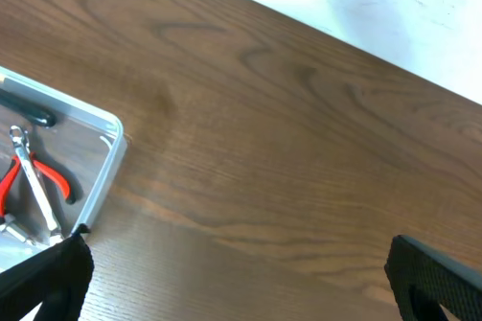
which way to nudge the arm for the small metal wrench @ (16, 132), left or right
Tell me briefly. Left.
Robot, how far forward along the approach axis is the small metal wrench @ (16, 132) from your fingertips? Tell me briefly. 29.6 cm along the approach axis.
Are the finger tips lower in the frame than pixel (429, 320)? No.
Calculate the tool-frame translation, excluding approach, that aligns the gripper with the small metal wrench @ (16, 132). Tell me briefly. Go 28.6 cm to the left and 7.7 cm down.
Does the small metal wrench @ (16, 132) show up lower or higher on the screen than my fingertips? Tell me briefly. The small metal wrench @ (16, 132) is higher in the shot.
